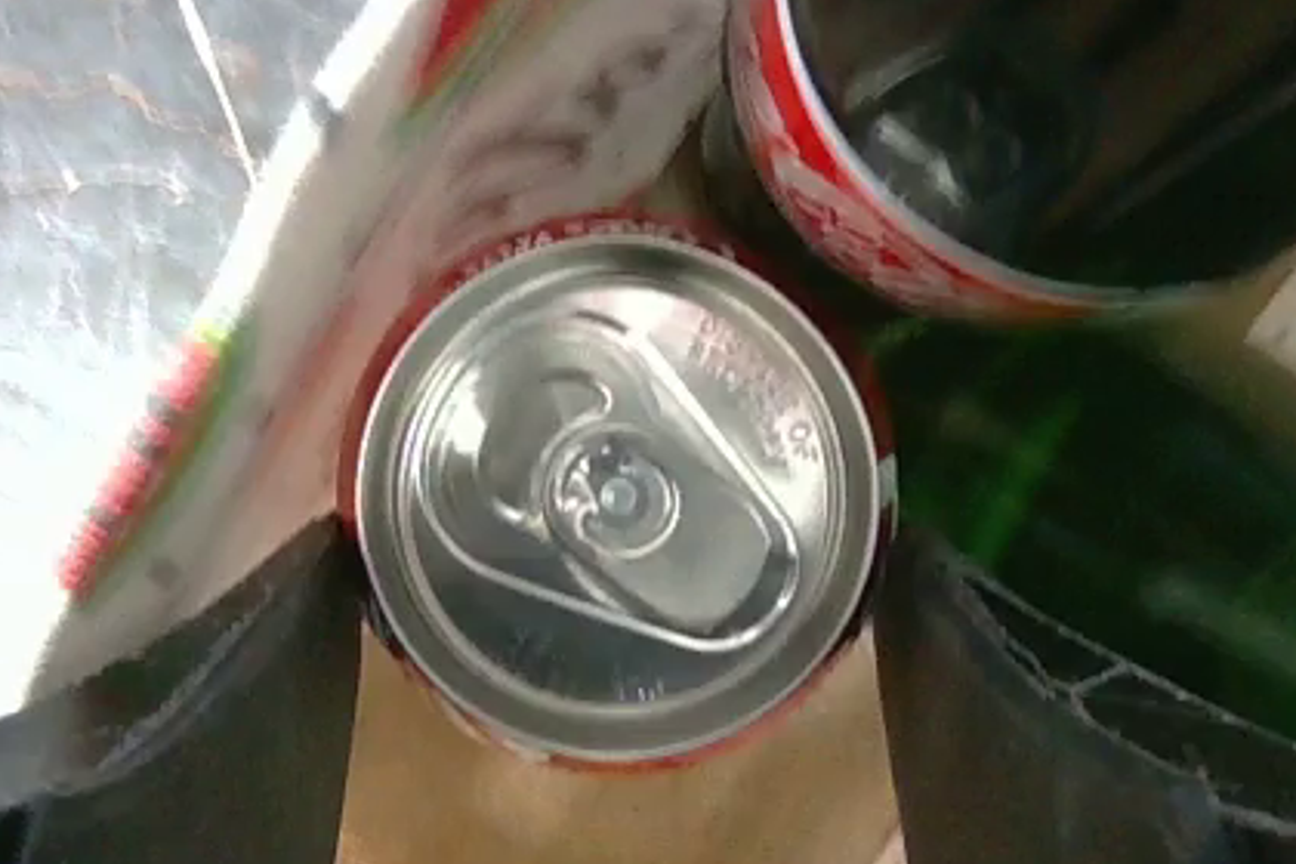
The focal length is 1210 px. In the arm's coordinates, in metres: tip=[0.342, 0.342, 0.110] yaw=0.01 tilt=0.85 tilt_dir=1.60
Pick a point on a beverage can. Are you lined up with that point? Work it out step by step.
Beverage can: at (615, 486)
Where the gripper would land if lowered vertically: (623, 556)
Error right in the picture: about -0.001 m
Error up in the picture: about 0.011 m
Picture right, in the arm's axes = (cos(yaw), sin(yaw)) = (cos(0.01), sin(0.01)) = (1.000, 0.010)
Picture up, in the arm's axes = (-sin(yaw), cos(yaw)) = (-0.010, 1.000)
Move = error right * picture right + error up * picture up = -0.001 * (1.000, 0.010) + 0.011 * (-0.010, 1.000) = (-0.001, 0.011) m
Target = tip + move = (0.342, 0.342) + (-0.001, 0.011) = (0.341, 0.353) m
Length of the move = sqrt((-0.001)^2 + 0.011^2) = 0.011 m
Lined up (within 0.02 m)? 0.011 < 0.02, so yes
